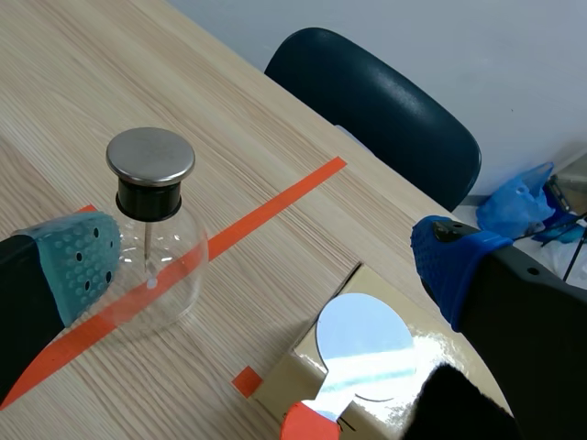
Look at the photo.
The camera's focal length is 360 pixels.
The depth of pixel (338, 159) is 53.3 centimetres.
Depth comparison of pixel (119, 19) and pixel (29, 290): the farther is pixel (119, 19).
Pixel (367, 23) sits 102.2 centimetres from the camera.
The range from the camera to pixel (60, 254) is 8.5 centimetres.
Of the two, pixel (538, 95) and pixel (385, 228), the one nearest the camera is pixel (385, 228).
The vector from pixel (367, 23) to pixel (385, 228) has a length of 80.4 centimetres.
